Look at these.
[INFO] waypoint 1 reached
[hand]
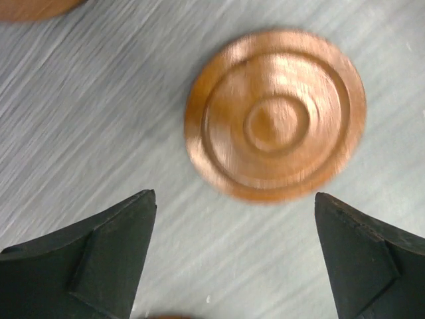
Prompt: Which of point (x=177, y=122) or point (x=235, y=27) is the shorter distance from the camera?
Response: point (x=235, y=27)

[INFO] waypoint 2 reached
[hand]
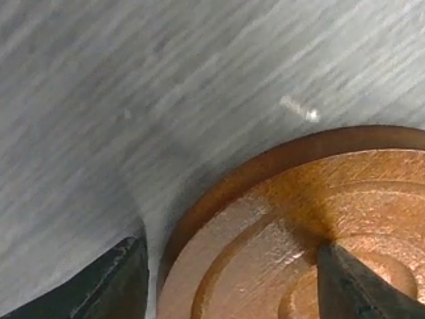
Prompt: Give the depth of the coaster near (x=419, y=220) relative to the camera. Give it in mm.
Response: 146

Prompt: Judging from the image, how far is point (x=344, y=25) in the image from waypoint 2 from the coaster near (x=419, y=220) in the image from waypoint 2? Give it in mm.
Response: 56

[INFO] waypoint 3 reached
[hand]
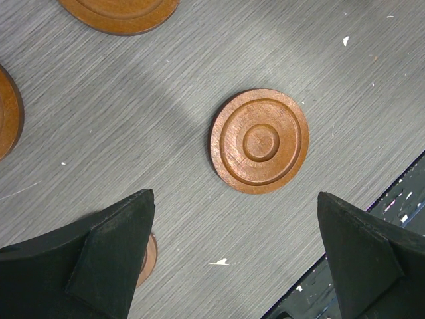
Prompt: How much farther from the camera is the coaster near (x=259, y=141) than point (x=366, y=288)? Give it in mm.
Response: 206

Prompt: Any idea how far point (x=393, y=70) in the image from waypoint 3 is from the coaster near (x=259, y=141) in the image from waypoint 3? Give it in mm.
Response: 190

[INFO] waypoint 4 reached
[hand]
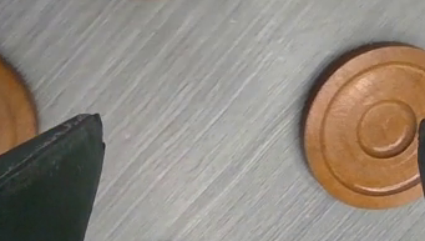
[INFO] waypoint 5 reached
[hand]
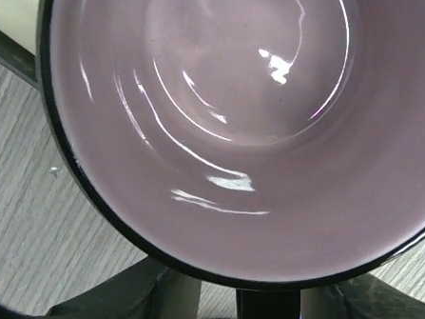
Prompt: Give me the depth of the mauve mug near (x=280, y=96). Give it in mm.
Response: 114

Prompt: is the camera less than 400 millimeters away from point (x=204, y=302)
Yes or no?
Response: yes

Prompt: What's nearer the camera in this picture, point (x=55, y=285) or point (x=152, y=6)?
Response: point (x=152, y=6)

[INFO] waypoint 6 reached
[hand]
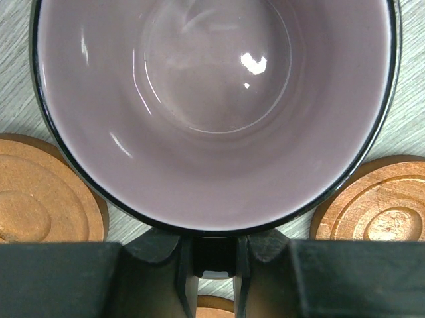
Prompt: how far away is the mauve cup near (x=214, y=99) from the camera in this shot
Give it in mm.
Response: 156

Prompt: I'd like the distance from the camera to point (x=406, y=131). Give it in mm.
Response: 173

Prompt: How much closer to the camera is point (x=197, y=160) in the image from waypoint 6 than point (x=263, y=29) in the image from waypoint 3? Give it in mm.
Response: 151

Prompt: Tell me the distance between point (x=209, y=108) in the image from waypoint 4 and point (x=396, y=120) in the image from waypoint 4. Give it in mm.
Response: 119

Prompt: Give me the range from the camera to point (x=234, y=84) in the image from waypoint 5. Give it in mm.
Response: 113

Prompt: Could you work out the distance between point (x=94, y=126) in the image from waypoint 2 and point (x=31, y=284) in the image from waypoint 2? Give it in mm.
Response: 53

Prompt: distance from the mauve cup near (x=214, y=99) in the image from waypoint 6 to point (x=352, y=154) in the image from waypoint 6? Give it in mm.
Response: 90

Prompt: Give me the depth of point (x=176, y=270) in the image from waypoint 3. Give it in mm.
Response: 311

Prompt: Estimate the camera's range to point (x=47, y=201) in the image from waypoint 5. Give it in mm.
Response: 178

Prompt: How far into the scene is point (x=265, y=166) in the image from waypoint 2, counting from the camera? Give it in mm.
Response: 139

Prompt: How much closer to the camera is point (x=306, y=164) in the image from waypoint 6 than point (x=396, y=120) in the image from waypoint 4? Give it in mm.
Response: 239

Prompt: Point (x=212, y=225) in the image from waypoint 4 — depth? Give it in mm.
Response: 355

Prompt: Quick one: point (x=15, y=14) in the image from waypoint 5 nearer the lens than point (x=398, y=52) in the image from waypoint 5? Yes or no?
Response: no

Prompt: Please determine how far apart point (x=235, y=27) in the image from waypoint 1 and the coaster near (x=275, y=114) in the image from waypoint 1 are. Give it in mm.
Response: 53

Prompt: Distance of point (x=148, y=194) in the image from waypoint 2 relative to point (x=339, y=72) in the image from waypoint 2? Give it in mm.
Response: 55

